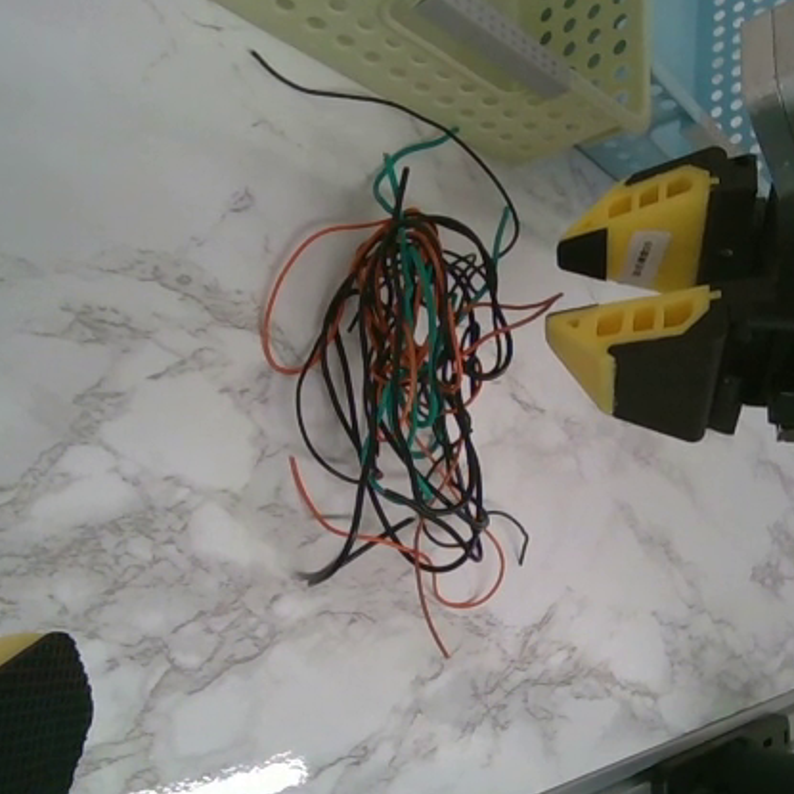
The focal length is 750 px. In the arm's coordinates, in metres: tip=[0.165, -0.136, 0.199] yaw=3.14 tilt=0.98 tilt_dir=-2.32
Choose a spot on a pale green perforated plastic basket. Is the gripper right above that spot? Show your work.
Pale green perforated plastic basket: at (374, 37)
Spot straight below the gripper: (10, 603)
Gap right in the image ≈ 0.106 m
Gap up in the image ≈ 0.230 m
Image right, in the arm's axes = (cos(yaw), sin(yaw)) = (cos(3.14), sin(3.14)) = (-1.000, 0.002)
Image up, in the arm's axes = (-sin(yaw), cos(yaw)) = (-0.002, -1.000)
Move = gap right × image right + gap up × image up = 0.106 × (-1.000, 0.002) + 0.230 × (-0.002, -1.000) = (-0.106, -0.230) m
Target = tip + move = (0.165, -0.136) + (-0.106, -0.230) = (0.059, -0.366) m
Distance to move = √((-0.106)² + (-0.230)²) = 0.253 m
Lined up (within 0.02 m)? 0.253 ≥ 0.02, so no
